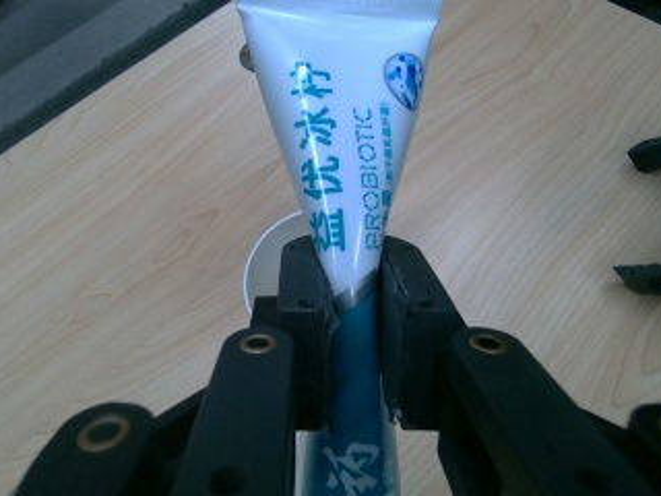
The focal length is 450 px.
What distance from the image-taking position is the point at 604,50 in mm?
388

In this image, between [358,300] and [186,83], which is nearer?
[358,300]

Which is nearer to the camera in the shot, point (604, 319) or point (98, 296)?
point (604, 319)

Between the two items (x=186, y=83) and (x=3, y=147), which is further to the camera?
(x=3, y=147)

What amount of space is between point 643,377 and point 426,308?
0.888 feet

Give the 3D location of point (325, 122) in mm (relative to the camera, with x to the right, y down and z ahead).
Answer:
(-1, -23, 82)

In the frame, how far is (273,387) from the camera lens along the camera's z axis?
2.36 inches

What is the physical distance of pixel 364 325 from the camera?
0.09 meters

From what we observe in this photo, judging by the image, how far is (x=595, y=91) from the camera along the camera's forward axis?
14.57 inches

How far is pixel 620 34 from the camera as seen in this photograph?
39.5 cm

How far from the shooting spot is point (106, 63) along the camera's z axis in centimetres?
127.5

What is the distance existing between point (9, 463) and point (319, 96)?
0.32 metres

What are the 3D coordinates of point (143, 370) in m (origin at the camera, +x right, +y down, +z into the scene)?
(-0.125, 0.082, 0.292)

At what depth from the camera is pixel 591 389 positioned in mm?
275

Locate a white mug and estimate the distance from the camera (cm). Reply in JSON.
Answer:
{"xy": [263, 271], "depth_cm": 23.0}

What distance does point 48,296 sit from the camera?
318 millimetres

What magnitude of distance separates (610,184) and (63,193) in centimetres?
42.2

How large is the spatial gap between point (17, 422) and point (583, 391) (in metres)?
0.36
